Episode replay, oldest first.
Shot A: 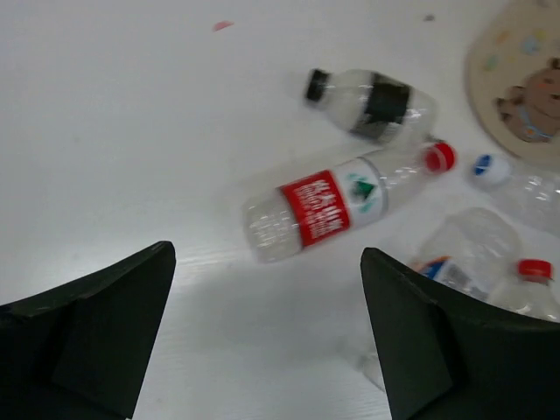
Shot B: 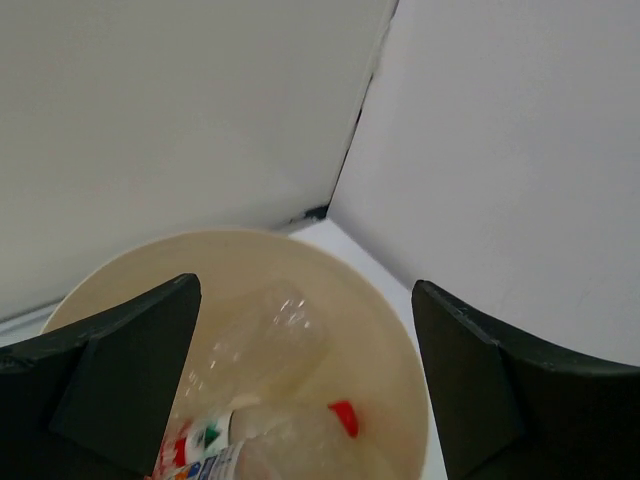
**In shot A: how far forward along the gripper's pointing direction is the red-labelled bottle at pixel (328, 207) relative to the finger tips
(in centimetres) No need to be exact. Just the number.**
11

